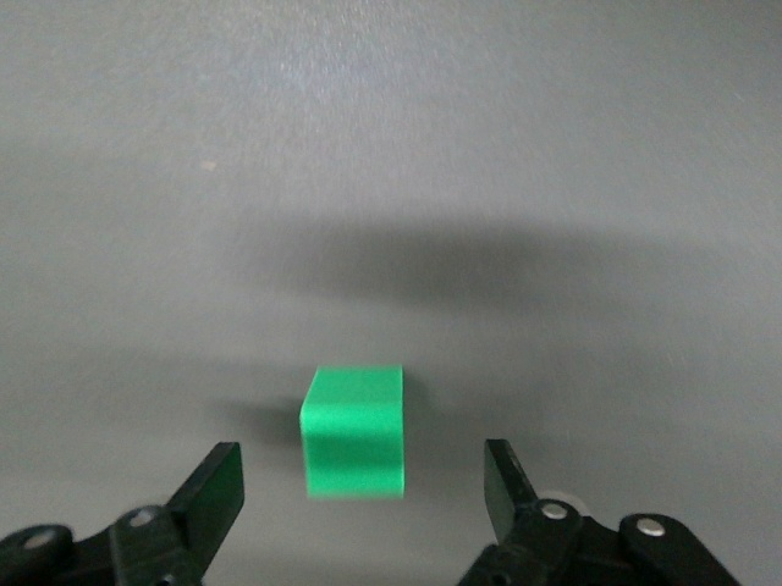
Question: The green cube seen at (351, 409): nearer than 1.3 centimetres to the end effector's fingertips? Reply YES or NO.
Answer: NO

